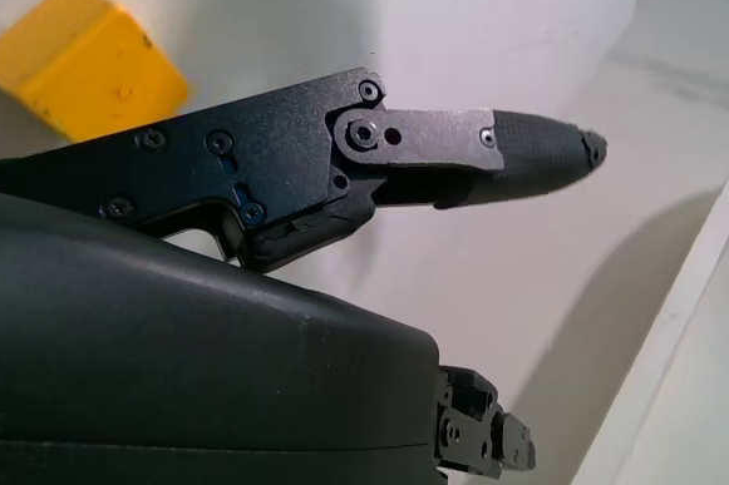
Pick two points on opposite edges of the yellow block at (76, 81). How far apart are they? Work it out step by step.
Physical size ~ 4.9 cm
Endpoints: (38, 116), (139, 25)
Size in the image = sqrt((139 - 38)**2 + (116 - 25)**2) = 136 px
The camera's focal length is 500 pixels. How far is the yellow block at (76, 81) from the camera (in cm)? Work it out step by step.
Distance from the camera = focal length * physical size / size in the image = 500 * 4.9 / 136 = 18.0 cm
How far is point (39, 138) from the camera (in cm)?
21.3
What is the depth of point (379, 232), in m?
0.504
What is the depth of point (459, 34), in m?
0.452
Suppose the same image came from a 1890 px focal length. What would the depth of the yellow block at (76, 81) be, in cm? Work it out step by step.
Distance from the camera = focal length * physical size / size in the image = 1890 * 4.9 / 136 = 68.1 cm
